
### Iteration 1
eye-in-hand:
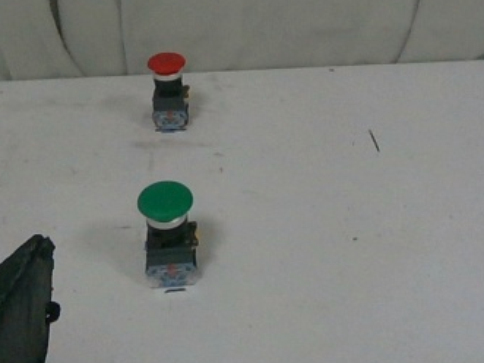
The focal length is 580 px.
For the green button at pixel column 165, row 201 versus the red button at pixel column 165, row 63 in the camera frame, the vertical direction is down.
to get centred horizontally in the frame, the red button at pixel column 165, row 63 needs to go right.
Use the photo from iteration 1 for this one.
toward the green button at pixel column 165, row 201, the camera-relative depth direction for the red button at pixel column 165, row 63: closer

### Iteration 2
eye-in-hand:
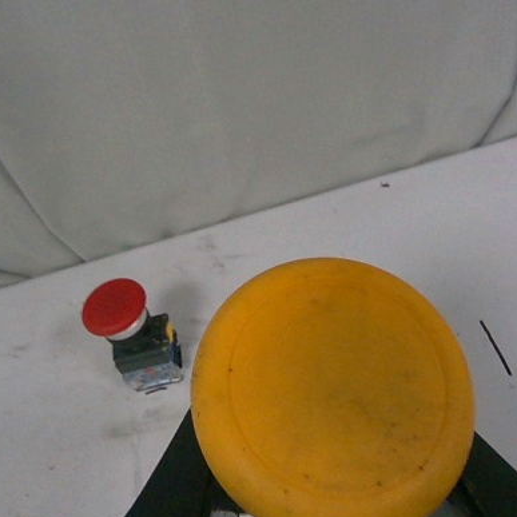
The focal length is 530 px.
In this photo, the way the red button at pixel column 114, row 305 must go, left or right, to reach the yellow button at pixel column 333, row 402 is right.
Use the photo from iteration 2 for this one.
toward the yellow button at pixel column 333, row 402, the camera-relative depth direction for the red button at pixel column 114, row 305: closer
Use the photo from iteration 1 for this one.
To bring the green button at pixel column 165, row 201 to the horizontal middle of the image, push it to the right.
